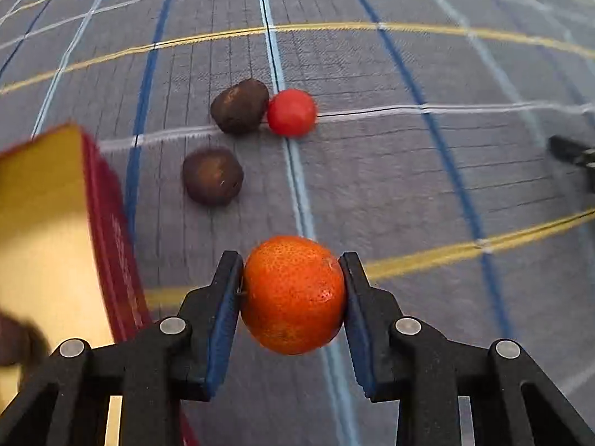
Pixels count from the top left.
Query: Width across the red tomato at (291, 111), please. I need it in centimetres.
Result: 3.0
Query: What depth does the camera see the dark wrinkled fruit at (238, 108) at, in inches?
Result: 7.9
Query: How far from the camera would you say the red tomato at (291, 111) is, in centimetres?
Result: 20.2
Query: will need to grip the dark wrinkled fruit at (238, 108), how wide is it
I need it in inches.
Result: 1.5
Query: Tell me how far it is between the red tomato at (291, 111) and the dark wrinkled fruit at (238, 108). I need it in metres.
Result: 0.032
